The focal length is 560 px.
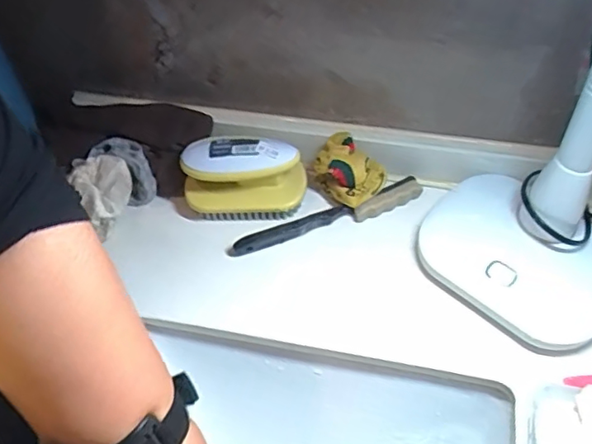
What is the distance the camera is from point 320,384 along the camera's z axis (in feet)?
1.609

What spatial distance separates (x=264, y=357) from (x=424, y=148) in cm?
23.9

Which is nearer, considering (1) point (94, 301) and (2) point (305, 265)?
(1) point (94, 301)

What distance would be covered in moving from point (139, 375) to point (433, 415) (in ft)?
0.880

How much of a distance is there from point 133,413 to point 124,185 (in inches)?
10.19

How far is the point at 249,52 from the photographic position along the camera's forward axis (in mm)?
498

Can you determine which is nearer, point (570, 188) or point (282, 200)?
point (570, 188)

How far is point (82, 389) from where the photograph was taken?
0.301 m

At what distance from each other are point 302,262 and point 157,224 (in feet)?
0.480

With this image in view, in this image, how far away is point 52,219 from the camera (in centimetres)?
29.1

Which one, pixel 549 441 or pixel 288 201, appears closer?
pixel 549 441

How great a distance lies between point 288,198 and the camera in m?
0.524

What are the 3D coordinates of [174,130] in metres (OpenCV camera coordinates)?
(-0.112, -0.084, 0.523)

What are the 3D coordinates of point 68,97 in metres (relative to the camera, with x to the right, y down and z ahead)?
(-0.235, -0.129, 0.586)

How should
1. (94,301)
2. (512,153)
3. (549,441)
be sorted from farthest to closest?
(512,153) → (549,441) → (94,301)

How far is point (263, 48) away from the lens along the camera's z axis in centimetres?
49.1

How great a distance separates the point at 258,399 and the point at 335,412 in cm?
7.0

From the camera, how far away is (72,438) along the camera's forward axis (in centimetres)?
31.5

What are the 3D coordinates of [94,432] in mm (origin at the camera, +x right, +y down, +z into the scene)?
(-110, 116, 310)

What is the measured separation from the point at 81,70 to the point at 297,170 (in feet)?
0.784

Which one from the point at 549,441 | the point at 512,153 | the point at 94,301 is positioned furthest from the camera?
the point at 512,153

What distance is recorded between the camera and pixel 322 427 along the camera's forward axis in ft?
1.640

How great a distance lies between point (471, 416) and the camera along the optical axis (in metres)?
0.464
